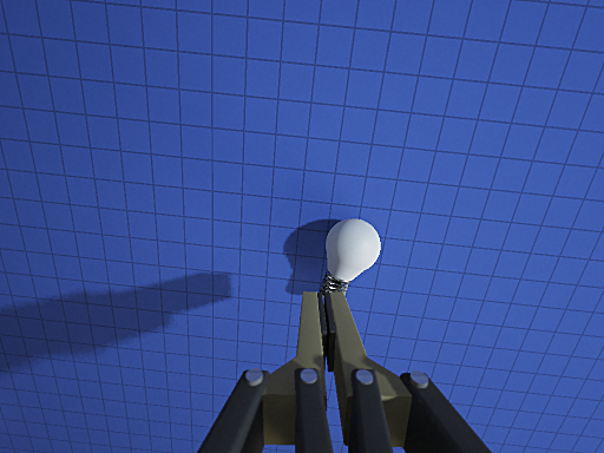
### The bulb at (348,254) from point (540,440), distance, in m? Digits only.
0.25

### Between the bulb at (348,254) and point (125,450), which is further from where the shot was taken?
point (125,450)

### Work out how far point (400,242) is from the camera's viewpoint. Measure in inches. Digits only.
7

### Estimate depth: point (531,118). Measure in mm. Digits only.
151

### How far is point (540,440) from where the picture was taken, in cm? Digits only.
22

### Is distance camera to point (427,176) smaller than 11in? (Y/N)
Y

